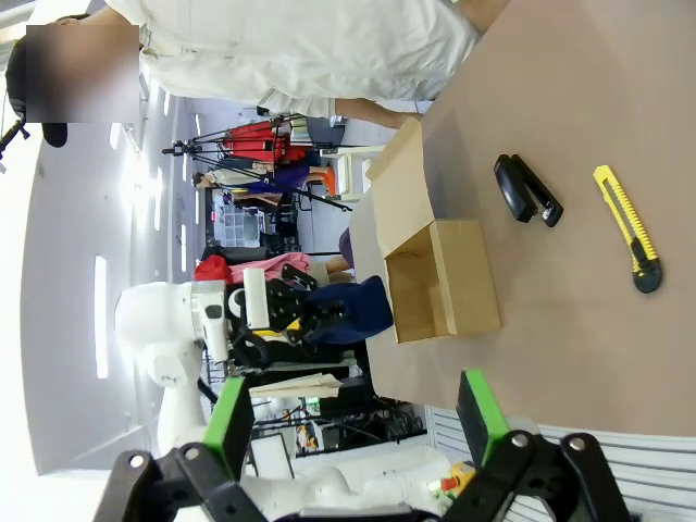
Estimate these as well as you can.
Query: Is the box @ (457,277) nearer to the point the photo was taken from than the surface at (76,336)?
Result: yes
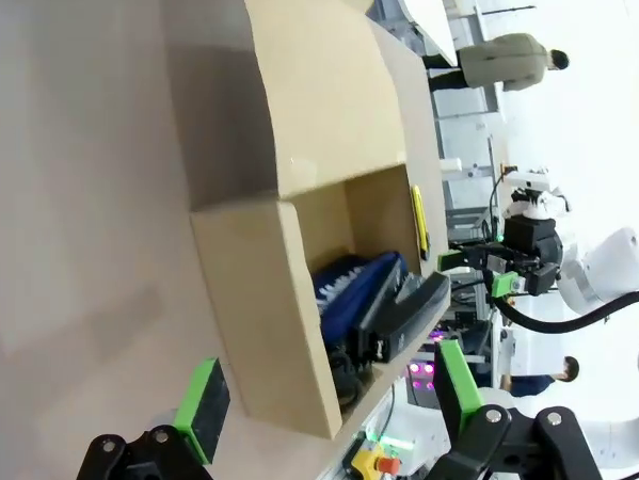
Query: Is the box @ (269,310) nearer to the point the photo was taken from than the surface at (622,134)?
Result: yes
